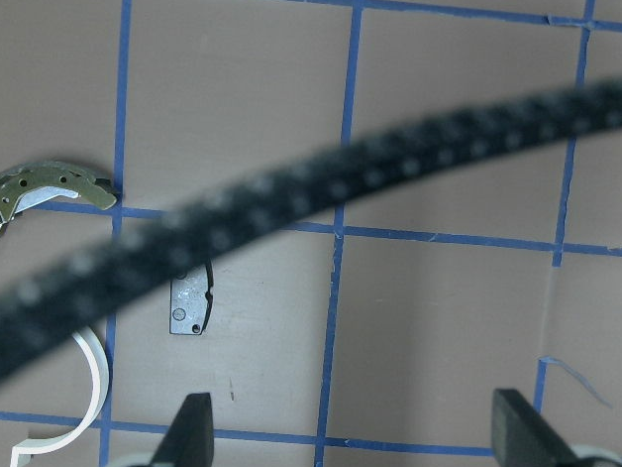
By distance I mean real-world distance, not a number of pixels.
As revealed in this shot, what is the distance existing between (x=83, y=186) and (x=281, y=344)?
265 mm

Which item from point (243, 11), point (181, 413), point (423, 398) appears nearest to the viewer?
point (181, 413)

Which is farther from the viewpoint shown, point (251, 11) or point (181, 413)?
point (251, 11)

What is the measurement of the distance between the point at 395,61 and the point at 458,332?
0.301 metres

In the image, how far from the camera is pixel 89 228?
49.5 cm

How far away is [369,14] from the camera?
1.579 feet

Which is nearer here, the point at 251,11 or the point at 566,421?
the point at 251,11

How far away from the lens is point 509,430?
131mm

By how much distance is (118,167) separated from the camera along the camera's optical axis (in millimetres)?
491

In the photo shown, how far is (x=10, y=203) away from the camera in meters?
0.477

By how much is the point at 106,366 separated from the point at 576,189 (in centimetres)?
54.7

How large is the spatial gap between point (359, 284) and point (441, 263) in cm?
9.3

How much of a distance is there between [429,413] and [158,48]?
493mm

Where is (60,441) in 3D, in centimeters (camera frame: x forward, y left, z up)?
(49.2, 26.9, -22.4)

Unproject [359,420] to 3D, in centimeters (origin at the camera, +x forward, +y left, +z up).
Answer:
(51.3, -5.4, -21.0)

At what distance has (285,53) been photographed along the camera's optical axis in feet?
1.586

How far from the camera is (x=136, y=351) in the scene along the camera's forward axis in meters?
0.505

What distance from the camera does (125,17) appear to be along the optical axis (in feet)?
1.568

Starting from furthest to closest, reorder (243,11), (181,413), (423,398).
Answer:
(423,398), (243,11), (181,413)

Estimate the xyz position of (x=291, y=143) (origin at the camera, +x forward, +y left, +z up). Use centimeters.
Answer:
(49.1, 2.1, 9.6)

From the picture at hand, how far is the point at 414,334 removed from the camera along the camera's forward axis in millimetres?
507

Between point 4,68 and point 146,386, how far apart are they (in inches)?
14.55

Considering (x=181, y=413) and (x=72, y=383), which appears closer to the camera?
(x=181, y=413)
